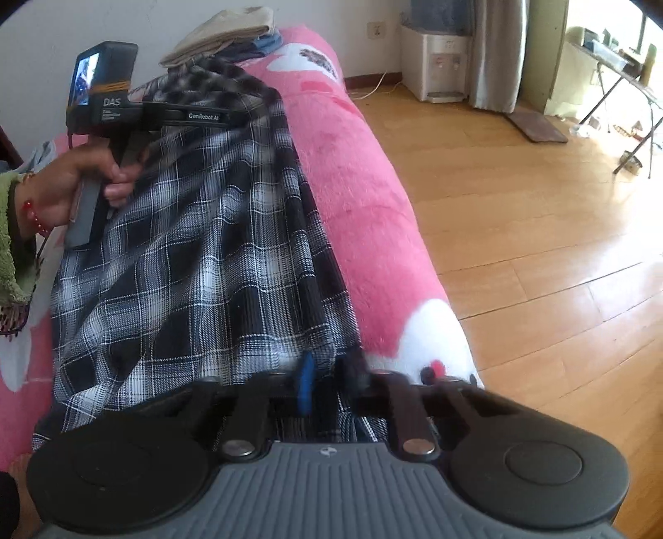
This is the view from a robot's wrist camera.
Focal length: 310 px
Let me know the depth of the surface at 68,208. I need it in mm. 198
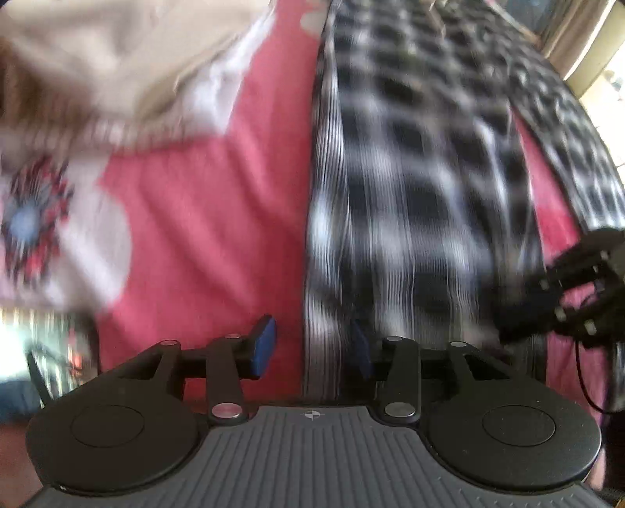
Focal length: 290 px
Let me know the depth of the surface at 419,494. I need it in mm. 37
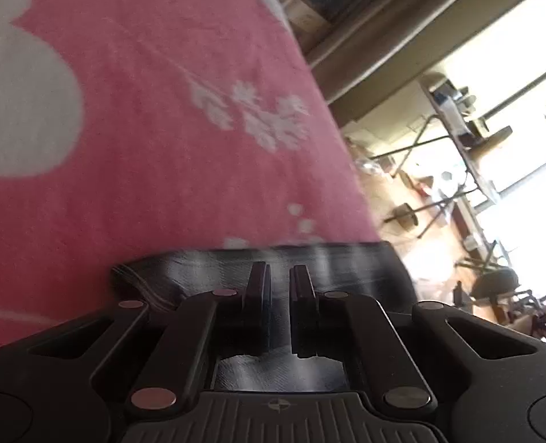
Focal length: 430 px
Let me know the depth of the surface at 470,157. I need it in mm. 1619
